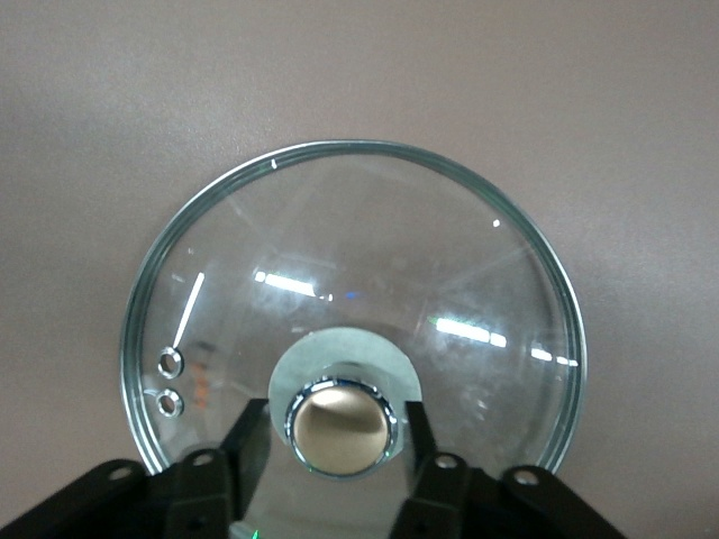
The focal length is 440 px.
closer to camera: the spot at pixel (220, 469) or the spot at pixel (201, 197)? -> spot at pixel (220, 469)
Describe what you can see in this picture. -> A clear glass lid with a shiny metallic knob and two small metal-rimmed holes is on a plain greyish-beige surface, with two black gripper fingers on either side of the knob.
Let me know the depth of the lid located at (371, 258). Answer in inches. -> 8.7
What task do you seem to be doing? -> I seem to be grasping or placing a glass lid by its knob.
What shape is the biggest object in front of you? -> It is round.
